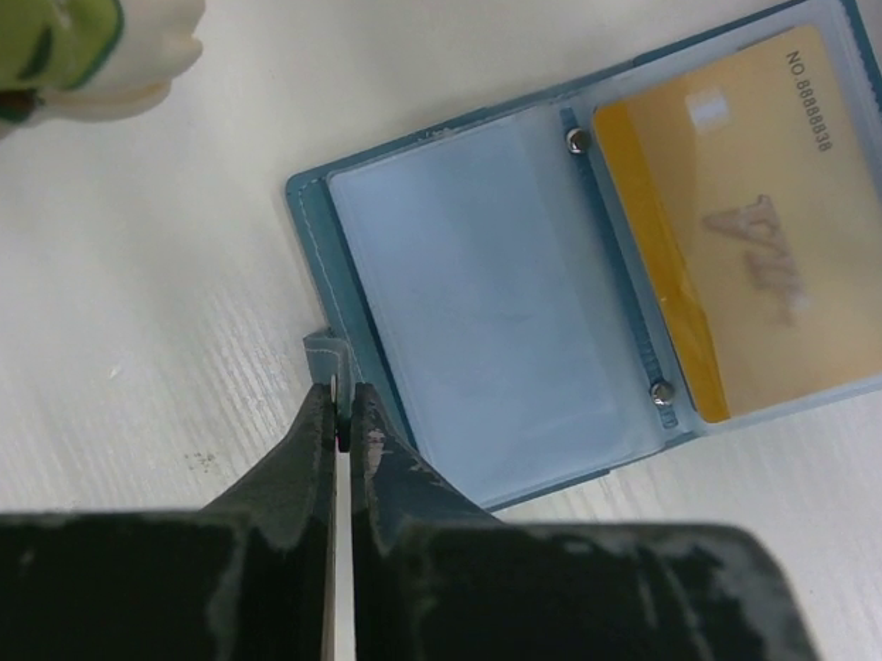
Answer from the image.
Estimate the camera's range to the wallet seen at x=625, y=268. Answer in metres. About 0.159 metres
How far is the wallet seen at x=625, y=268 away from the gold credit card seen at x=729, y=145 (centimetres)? About 3.8 centimetres
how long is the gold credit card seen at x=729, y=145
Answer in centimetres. About 8.5 centimetres
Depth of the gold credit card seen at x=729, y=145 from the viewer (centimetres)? About 14.8 centimetres
